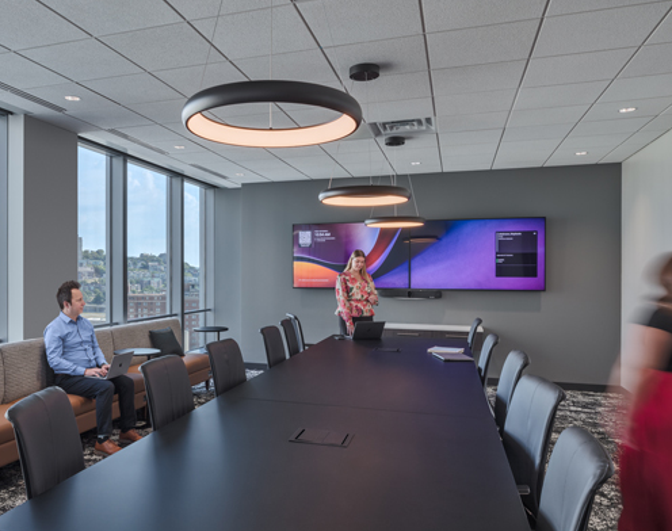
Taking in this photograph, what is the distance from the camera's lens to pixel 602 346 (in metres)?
7.38

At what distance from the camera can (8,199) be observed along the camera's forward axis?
4597 mm

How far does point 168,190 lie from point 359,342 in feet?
13.9

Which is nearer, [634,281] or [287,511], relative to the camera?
[287,511]

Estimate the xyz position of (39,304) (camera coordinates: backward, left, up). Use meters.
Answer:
(-4.73, 2.88, -0.37)

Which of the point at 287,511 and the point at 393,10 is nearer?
the point at 287,511

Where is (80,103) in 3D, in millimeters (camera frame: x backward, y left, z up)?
(-4344, 2232, 1413)

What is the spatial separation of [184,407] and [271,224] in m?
5.88

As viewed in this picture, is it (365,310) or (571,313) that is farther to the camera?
(571,313)

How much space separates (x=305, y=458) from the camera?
1904 millimetres

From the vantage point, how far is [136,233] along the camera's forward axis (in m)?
6.78

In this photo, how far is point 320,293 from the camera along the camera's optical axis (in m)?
8.20

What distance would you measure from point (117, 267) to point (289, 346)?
2701mm

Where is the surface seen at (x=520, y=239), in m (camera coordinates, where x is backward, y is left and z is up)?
(-7.52, -2.50, 0.35)

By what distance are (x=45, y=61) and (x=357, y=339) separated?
357 cm

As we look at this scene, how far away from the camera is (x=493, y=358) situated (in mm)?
7557

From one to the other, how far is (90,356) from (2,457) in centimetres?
119

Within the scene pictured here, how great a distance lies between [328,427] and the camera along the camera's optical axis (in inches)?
90.6

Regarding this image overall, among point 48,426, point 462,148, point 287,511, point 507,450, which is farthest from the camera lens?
point 462,148

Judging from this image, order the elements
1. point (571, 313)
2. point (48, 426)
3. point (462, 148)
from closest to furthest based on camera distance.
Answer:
1. point (48, 426)
2. point (462, 148)
3. point (571, 313)

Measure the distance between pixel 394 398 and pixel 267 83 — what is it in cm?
177

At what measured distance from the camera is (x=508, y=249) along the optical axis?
754 centimetres

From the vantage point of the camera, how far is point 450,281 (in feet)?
25.3
